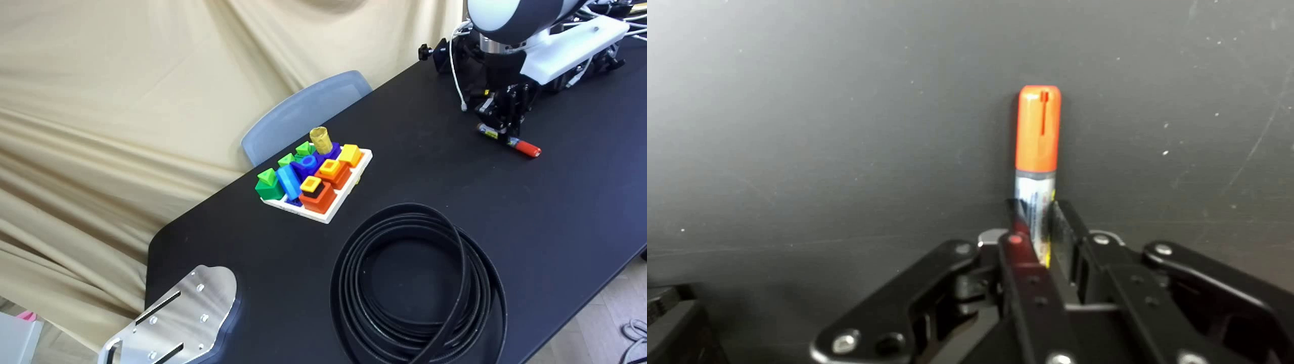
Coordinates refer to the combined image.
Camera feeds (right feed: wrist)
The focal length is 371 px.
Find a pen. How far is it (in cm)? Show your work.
Position in the image: (1037, 132)
Opposite edges: (1014, 174), (1055, 176)
Apparent size = sqrt((1055 - 1014)^2 + (176 - 174)^2) = 41 px
Real size ≈ 1.9 cm
Distance = focal length * real size / apparent size = 371 * 1.9 / 41 = 17.2 cm
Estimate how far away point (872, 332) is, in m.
0.085
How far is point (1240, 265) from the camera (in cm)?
20.0
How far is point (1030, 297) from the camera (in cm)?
9.1
